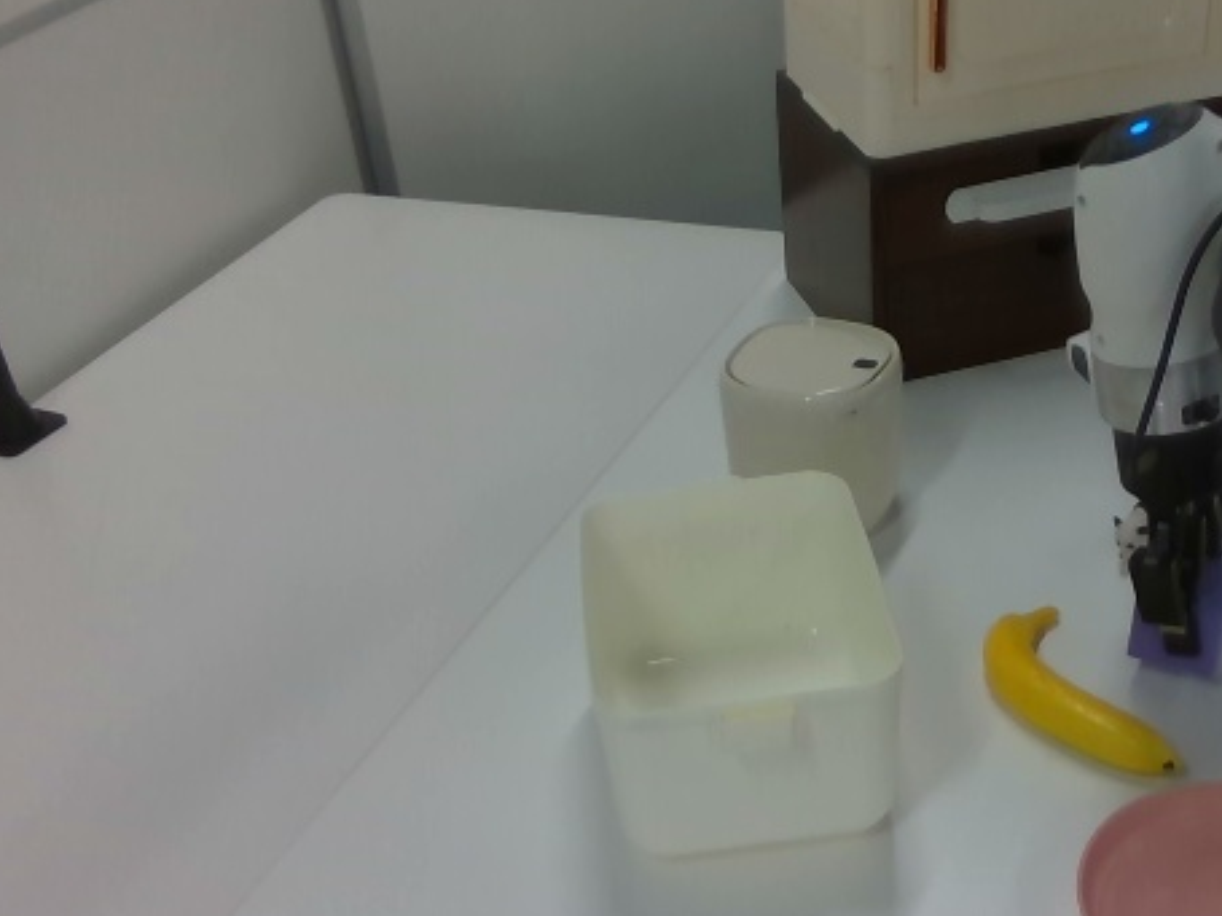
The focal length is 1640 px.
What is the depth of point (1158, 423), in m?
0.978
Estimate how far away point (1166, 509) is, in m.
1.020
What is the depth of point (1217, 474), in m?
1.007
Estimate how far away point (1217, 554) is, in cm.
110.6
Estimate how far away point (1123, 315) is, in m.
0.948
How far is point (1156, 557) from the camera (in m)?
1.019
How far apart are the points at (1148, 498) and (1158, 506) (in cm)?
0.8
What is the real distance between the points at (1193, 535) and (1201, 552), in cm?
1.2
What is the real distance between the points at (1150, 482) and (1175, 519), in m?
0.030
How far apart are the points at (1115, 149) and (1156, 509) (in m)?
0.232
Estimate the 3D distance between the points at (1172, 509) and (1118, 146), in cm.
23.2
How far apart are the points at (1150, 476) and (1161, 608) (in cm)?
9.2
